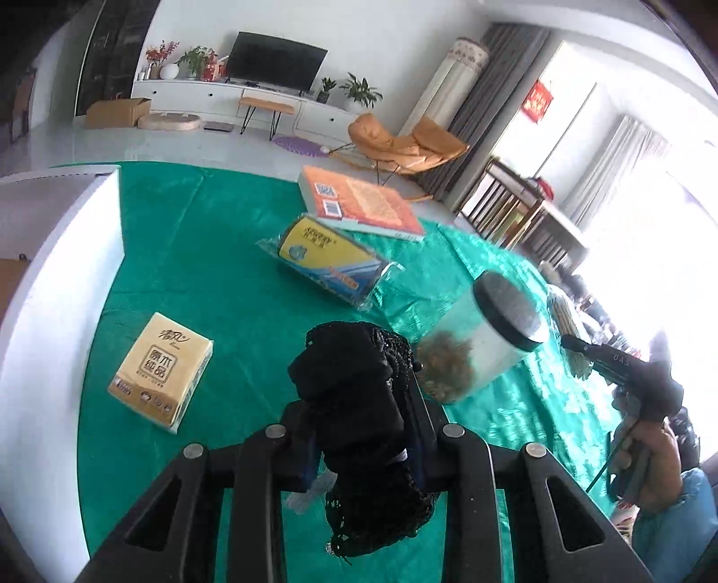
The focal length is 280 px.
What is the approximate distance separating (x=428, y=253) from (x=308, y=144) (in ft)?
7.267

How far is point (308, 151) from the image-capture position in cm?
198.7

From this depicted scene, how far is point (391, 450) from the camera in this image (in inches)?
3.19

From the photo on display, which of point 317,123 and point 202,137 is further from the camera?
point 317,123

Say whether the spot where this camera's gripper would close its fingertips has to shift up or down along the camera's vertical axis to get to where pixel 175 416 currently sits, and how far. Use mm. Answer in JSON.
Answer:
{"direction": "down", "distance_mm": 36}

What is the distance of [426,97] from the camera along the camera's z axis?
6.762 feet

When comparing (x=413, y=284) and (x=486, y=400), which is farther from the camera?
(x=413, y=284)

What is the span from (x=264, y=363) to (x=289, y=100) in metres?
2.561

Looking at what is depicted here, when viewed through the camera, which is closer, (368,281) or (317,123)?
(368,281)

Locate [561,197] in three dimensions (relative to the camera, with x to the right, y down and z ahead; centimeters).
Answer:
(237.8, -133.1, 250.0)

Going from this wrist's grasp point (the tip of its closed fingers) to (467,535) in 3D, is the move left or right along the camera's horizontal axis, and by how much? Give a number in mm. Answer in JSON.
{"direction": "right", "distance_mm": 22}

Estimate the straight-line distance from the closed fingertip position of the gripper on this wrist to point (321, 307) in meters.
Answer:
0.168

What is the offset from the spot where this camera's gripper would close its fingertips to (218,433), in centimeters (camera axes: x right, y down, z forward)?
(-10.4, 5.6, 3.5)

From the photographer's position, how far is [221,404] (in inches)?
7.09

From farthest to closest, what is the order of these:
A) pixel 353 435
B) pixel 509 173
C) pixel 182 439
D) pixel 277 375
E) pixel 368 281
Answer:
pixel 509 173, pixel 368 281, pixel 277 375, pixel 182 439, pixel 353 435

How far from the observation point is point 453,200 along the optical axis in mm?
2398

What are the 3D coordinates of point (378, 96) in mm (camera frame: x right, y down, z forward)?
(152, -2070, 2126)

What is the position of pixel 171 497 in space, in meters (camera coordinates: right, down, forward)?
(-0.050, 0.049, 0.046)

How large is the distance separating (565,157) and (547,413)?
10.380 feet

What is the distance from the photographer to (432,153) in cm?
187.7

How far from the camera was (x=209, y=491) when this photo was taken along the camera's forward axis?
5.3cm

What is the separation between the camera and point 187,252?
25.4 cm

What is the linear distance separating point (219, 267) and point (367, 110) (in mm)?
2732

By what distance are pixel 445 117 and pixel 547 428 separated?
2754 mm

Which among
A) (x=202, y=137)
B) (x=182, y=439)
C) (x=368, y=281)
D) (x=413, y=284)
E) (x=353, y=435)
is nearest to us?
(x=353, y=435)

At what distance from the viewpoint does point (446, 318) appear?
0.254m

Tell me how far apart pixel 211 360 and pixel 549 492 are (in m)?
0.229
